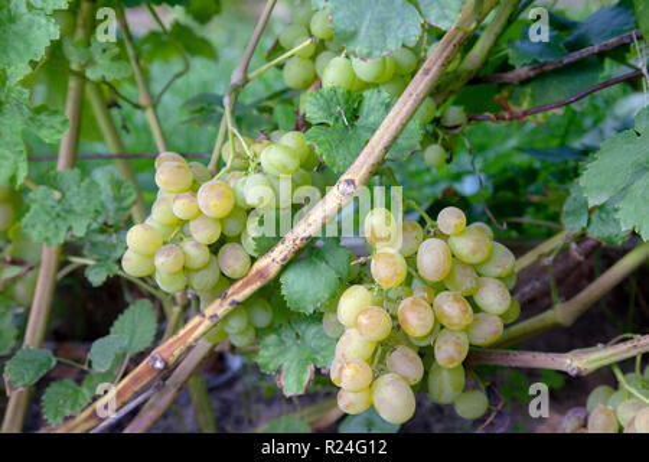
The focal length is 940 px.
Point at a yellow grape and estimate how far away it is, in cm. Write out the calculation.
Position in the image: (433, 260)
Endpoints: (433, 282), (434, 238)
Span in the image = √((434 - 433)² + (282 - 238)²) = 44 px
Actual span ≈ 2.0 cm
Distance from the camera = focal length · actual span / span in the image = 940 · 2.0 / 44 = 42.7 cm
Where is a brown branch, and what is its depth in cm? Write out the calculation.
Position in the image: (555, 64)
Endpoints: (470, 83), (641, 35)
Span in the image = √((641 - 470)² + (83 - 35)²) = 178 px
Actual span ≈ 10.7 cm
Distance from the camera = focal length · actual span / span in the image = 940 · 10.7 / 178 = 56.5 cm
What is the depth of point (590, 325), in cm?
71.0
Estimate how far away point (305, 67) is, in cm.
50.7
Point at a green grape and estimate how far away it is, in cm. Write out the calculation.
Position in the image: (393, 399)
Endpoints: (381, 376), (404, 420)
Span in the image = √((404 - 381)² + (420 - 376)²) = 50 px
Actual span ≈ 2.2 cm
Distance from the camera = focal length · actual span / span in the image = 940 · 2.2 / 50 = 41.4 cm
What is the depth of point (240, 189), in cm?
44.3
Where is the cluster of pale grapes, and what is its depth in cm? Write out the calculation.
Position in the image: (421, 314)
Endpoints: (361, 412), (473, 224)
Span in the image = √((473 - 361)² + (412 - 224)²) = 219 px
Actual span ≈ 10.2 cm
Distance from the camera = focal length · actual span / span in the image = 940 · 10.2 / 219 = 43.8 cm
